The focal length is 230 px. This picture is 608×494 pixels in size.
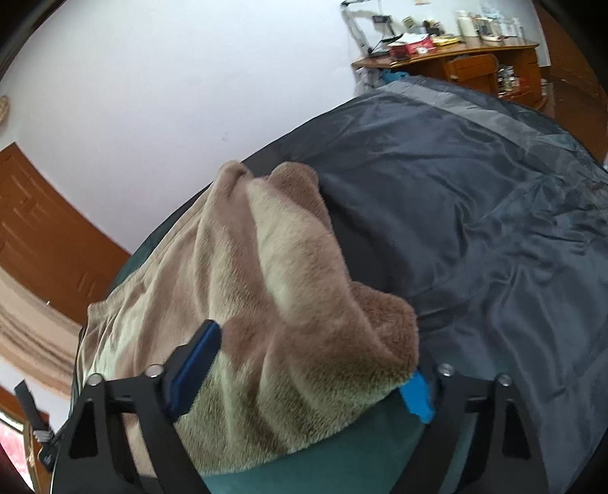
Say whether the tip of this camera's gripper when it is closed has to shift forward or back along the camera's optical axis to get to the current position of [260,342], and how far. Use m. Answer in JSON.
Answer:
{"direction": "back", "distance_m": 0.022}

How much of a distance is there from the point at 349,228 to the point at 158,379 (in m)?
0.173

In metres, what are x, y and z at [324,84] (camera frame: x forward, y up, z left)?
(1.160, 1.121, -0.158)

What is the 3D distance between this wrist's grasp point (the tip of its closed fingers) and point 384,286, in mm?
62

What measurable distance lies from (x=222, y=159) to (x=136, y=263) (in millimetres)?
1205

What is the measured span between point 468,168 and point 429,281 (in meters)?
0.121

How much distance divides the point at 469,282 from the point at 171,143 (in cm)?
163.8

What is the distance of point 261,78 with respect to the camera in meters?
1.071

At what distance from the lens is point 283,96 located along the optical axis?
118.1 centimetres

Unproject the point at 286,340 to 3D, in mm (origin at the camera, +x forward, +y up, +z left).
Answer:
(99, -34, 6)

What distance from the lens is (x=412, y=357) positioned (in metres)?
0.076

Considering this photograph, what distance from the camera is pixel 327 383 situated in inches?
3.19

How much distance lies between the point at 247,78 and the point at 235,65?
0.383ft

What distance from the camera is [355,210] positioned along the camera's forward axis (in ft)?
0.661

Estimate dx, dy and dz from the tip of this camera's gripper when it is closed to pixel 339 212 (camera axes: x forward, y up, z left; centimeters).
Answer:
(8.0, 8.2, -3.6)

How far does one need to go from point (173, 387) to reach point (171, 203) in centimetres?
177.7

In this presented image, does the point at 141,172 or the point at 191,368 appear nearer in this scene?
the point at 191,368

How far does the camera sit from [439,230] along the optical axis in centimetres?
15.1

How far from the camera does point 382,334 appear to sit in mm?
89

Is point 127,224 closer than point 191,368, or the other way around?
point 191,368

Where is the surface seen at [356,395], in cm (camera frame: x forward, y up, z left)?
(7.7, -5.0, -2.1)

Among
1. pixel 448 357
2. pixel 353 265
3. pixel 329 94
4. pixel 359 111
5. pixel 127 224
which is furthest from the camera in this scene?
pixel 127 224

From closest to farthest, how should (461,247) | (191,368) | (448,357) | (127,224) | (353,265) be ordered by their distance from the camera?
(191,368) → (448,357) → (461,247) → (353,265) → (127,224)

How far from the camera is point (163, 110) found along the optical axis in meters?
1.043

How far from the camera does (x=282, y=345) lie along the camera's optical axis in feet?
0.322

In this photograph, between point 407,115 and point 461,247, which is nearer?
point 461,247

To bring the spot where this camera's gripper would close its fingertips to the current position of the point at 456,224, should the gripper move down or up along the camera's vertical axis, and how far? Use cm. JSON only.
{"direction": "up", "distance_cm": 6.5}
